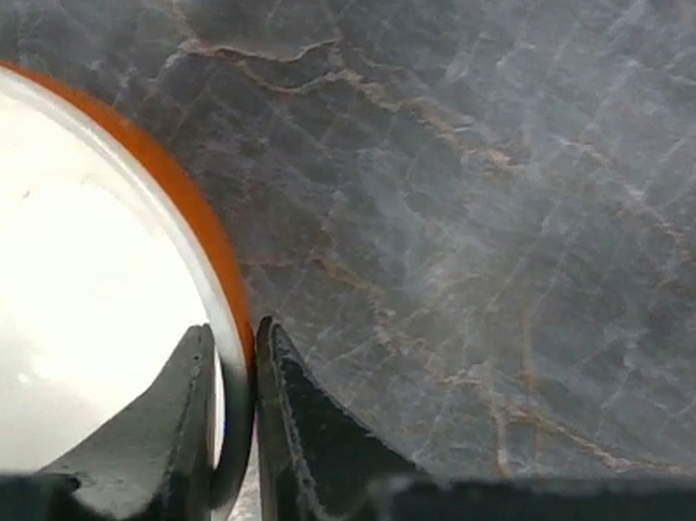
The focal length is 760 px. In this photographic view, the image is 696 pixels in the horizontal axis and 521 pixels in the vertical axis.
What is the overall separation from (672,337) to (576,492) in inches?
7.21

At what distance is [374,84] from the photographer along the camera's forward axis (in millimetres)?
196

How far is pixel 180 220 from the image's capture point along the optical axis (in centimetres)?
12.3

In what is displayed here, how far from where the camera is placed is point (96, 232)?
0.17 meters

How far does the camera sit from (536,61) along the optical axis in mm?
195

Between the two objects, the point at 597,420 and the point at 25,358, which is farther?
the point at 597,420

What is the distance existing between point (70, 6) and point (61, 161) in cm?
5.9

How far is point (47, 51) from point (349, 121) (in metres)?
0.08

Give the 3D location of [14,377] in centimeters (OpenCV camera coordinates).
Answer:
(-8.2, 2.9, 17.5)

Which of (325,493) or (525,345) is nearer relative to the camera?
(325,493)

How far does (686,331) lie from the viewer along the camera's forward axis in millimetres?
204

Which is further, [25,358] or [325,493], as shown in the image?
[25,358]

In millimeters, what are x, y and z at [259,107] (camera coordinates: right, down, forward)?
(-24, -40, 197)

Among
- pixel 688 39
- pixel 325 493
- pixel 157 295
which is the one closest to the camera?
pixel 325 493

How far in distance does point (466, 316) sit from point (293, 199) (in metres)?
0.06

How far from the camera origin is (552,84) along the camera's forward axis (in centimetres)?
19.6

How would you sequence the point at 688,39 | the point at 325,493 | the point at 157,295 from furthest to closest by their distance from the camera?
the point at 688,39 > the point at 157,295 > the point at 325,493

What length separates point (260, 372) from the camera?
12.5cm

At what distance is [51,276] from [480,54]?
11.9cm

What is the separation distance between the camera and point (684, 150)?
198 mm

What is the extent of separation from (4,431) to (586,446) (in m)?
0.15

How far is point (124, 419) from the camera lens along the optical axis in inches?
3.70

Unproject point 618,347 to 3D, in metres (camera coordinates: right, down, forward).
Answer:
(0.068, 0.022, 0.205)
